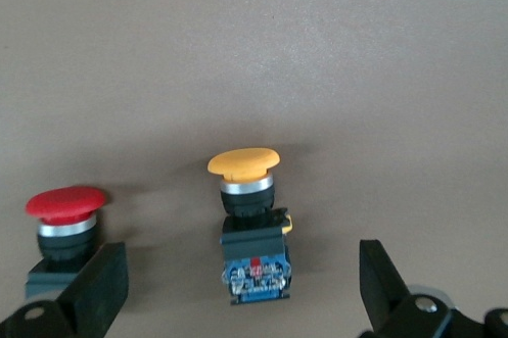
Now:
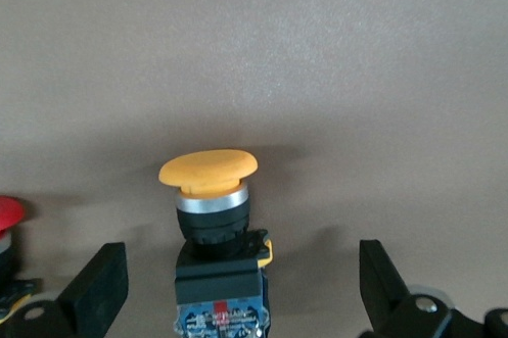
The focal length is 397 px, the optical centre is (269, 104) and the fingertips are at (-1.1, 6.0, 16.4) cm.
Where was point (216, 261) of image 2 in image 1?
[251, 229]
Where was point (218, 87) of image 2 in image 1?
[247, 100]
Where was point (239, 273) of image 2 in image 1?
[268, 237]
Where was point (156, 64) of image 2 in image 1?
[199, 85]
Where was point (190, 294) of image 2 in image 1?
[233, 253]
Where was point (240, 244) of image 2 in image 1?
[268, 217]
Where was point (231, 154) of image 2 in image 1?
[260, 151]
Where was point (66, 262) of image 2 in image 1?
[134, 236]
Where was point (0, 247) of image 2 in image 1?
[89, 224]
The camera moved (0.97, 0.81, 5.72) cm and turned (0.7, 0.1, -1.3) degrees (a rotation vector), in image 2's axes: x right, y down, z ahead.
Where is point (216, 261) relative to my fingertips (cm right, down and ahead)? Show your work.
In image 1: (251, 229)
Lens distortion: small
Corrected for the turn = (251, 229) rotated by (-0.7, -0.1, 1.3) degrees = (247, 234)
Shift in x = 247 − 216 = 31 px
Pixels from centre = 247 − 269 = -22 px
Depth = (focal length × move right − pixels from centre × move ahead) / shift = (397 × 0.97 − (-22) × 5.72) / 31 = (385.09 − (-125.84)) / 31 = 510.93 / 31 = 16.5 cm
Right of the camera = (x − centre x) × depth / focal length = (216 − 269) × 16.5 / 397 = -2.2 cm
Down from the camera = (y − centre y) × depth / focal length = (261 − 104) × 16.5 / 397 = 6.5 cm
Offset = (right, down, depth) − fingertips = (-2.2, 6.5, 16.5) − (-1.1, 6.0, 16.4) = (-1.1, 0.5, 0.1) cm
Between the fingers? yes
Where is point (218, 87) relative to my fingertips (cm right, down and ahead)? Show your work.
In image 1: (247, 100)
Lens distortion: small
Corrected for the turn = (247, 100) rotated by (-0.7, -0.1, 1.3) degrees = (246, 104)
Shift in x = 246 − 218 = 28 px
Pixels from centre = 246 − 269 = -23 px
Depth = (focal length × move right − pixels from centre × move ahead) / shift = (397 × 0.97 − (-23) × 5.72) / 28 = (385.09 − (-131.56)) / 28 = 516.65 / 28 = 18.5 cm
Right of the camera = (x − centre x) × depth / focal length = (218 − 269) × 18.5 / 397 = -2.4 cm
Down from the camera = (y − centre y) × depth / focal length = (87 − 104) × 18.5 / 397 = -0.8 cm
Offset = (right, down, depth) − fingertips = (-2.4, -0.8, 18.5) − (-1.1, 6.0, 16.4) = (-1.3, -6.8, 2.1) cm
Between the fingers? no
